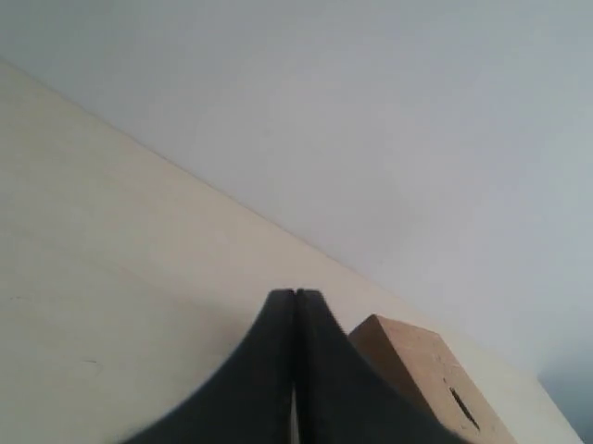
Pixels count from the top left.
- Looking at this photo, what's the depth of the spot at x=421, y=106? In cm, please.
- Around 68.8 cm.
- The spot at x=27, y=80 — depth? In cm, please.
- Around 60.6 cm.
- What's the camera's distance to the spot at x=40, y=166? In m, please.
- Around 0.485 m.
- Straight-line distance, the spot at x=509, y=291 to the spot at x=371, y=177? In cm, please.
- Around 40.6 cm.
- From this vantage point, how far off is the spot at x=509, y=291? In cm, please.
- Around 90.9 cm.
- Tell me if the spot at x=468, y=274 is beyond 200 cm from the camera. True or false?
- False.
